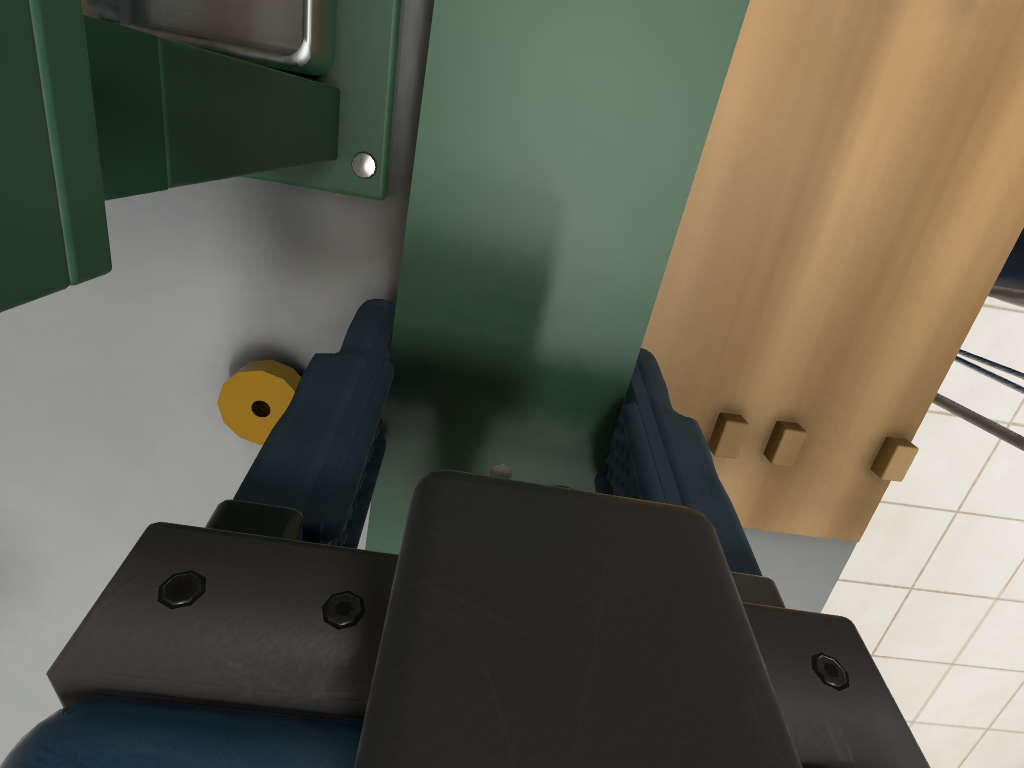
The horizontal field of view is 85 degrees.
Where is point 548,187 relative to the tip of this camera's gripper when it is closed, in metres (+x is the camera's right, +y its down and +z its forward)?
(0.010, -0.036, -0.040)

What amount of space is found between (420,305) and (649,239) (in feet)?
0.17

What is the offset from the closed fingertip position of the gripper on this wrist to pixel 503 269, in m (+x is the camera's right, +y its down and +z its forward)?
(0.000, -0.020, -0.033)

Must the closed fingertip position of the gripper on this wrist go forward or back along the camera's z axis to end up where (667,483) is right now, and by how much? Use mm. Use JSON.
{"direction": "back", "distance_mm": 48}

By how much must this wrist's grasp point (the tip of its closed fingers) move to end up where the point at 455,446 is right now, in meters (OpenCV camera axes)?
(-0.012, 0.021, -0.015)

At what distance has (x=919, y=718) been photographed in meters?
1.56

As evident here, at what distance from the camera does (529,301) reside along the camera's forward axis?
0.13 m

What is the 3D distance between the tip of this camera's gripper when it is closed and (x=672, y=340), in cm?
7.9

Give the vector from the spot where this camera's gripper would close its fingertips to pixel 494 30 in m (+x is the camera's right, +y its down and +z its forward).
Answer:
(-0.001, -0.062, -0.052)

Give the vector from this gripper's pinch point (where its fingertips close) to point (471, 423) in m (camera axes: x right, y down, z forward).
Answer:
(-0.008, 0.015, -0.018)

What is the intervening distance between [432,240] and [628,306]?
4.7 cm

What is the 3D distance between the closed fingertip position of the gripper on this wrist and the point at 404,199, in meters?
0.07

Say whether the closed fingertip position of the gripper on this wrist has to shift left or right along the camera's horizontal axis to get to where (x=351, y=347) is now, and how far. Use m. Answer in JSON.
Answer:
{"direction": "left", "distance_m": 0.033}

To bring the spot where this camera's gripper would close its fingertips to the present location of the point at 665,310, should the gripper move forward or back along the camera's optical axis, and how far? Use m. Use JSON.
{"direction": "forward", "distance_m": 0.043}

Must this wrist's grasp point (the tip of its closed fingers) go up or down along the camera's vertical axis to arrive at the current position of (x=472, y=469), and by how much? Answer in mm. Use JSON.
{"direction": "down", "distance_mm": 27}

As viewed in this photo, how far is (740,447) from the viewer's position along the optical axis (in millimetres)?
217

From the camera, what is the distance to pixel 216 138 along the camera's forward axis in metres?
0.10

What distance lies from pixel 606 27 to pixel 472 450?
3.80 inches

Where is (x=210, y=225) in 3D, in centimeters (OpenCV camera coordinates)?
(-10.1, -5.3, 18.9)

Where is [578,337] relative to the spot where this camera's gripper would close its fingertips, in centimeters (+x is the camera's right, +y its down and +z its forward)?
(1.8, -0.6, -2.6)
